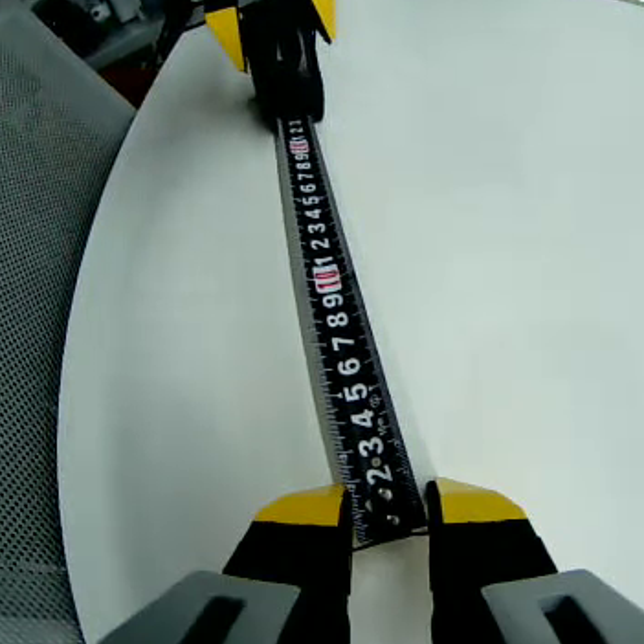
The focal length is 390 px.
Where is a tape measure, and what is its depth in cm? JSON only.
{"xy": [355, 406], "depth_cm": 13.1}
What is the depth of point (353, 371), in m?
0.142
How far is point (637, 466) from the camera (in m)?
0.123
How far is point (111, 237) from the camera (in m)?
0.204
